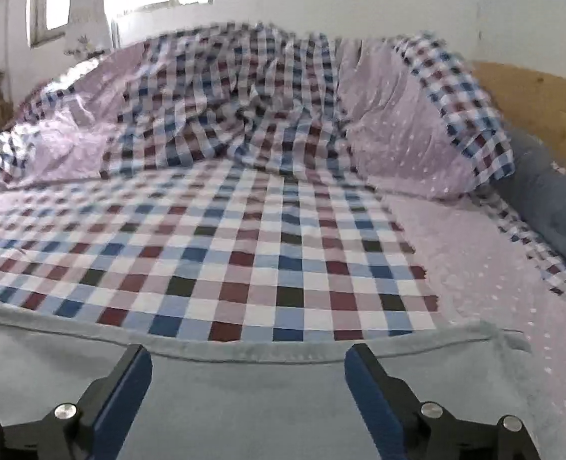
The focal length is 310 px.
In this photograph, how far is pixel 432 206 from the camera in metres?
0.499

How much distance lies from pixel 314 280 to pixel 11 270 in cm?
35.7

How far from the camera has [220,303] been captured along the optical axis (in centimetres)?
25.7

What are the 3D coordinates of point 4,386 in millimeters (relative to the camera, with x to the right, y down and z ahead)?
(-185, 100, 122)

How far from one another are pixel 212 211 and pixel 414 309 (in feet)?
0.900

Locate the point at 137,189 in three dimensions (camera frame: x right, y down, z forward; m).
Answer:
(-0.236, -0.072, 0.467)

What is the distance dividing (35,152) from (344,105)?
0.751 metres

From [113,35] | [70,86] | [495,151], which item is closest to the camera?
[495,151]

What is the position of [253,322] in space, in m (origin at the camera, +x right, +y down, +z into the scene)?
(-0.023, 0.075, 0.244)

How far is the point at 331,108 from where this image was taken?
2.348ft

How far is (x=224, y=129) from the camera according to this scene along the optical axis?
64.5cm

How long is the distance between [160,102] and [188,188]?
0.326 m

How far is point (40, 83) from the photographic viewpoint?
98.0 centimetres

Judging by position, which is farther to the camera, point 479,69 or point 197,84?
point 479,69

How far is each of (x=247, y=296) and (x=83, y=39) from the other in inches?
49.10

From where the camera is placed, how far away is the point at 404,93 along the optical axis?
0.627 metres

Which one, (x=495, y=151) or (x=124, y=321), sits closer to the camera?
(x=124, y=321)

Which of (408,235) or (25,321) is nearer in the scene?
(25,321)

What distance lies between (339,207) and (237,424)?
35.6 centimetres

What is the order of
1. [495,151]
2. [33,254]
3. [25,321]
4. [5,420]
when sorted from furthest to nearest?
[495,151] → [33,254] → [25,321] → [5,420]

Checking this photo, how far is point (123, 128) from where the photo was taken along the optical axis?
605 millimetres

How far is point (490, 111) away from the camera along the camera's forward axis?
0.517 m

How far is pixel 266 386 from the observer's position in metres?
0.171
